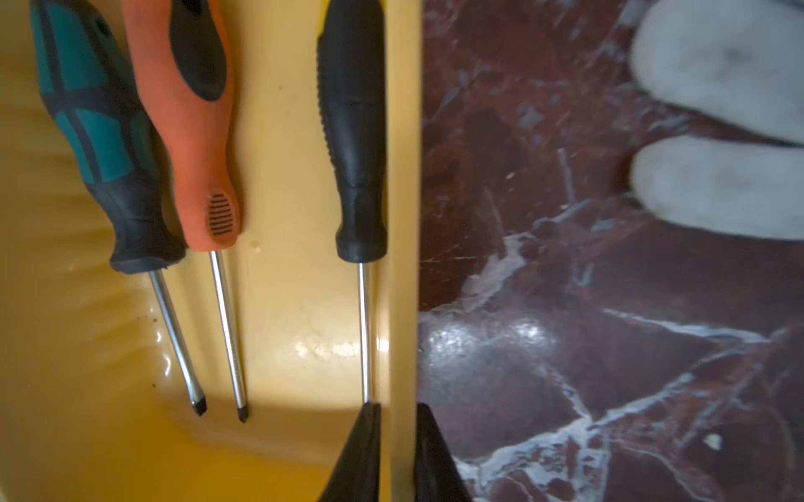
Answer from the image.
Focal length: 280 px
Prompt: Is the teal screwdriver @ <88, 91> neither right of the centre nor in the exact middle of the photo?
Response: Yes.

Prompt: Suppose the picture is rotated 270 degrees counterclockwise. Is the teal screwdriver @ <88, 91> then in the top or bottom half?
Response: Top.

